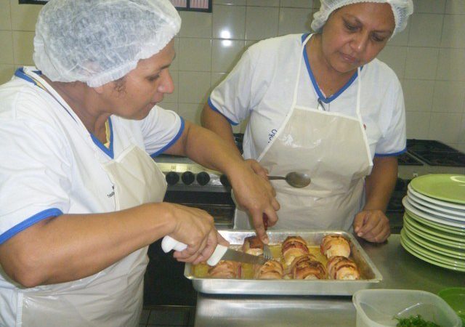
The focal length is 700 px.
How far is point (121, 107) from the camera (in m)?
1.48
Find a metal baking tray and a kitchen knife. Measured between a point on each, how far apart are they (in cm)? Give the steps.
Metal baking tray: pixel (288, 283), depth ~ 150.0 cm
Kitchen knife: pixel (216, 254), depth ~ 151.5 cm
Difference in the image plane ~ 16.6 cm
Depth difference = 151.5 - 150.0 = 1.5 cm
Straight-line distance = sqrt(difference in the image plane**2 + depth difference**2) = sqrt(16.6**2 + 1.5**2) = 16.7 cm
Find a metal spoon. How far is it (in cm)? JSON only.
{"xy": [294, 179], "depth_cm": 197.6}
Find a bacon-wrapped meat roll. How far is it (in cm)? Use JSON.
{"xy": [307, 268], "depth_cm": 156.9}
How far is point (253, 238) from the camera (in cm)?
170.3
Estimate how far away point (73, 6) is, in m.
1.40
